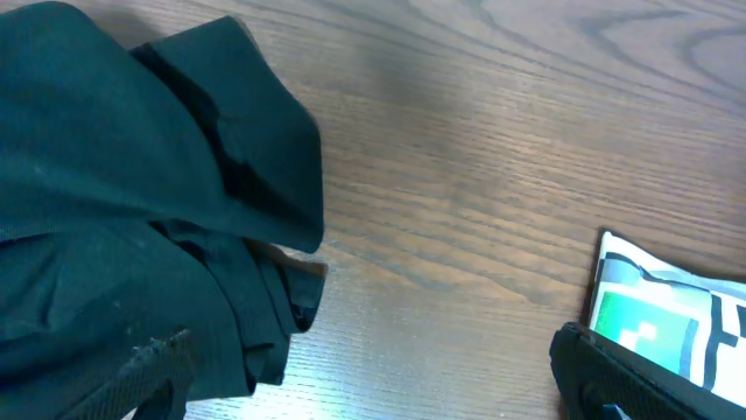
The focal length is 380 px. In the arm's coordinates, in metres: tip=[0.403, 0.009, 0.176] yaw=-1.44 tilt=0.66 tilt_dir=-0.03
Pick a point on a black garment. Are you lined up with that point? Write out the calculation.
Black garment: at (106, 235)
Where the gripper would land if lowered vertically: (342, 306)
Gap right in the picture ≈ -0.144 m
Gap up in the picture ≈ 0.043 m
Picture right, in the arm's axes = (cos(yaw), sin(yaw)) = (cos(-1.44), sin(-1.44)) = (0.130, -0.991)
Picture up, in the arm's axes = (-sin(yaw), cos(yaw)) = (0.991, 0.130)
Move = gap right × picture right + gap up × picture up = -0.144 × (0.130, -0.991) + 0.043 × (0.991, 0.130) = (0.024, 0.148) m
Target = tip + move = (0.403, 0.009) + (0.024, 0.148) = (0.427, 0.157) m
Distance to move = √(0.024² + 0.148²) = 0.150 m
Lined up (within 0.02 m)? 0.150 ≥ 0.02, so no
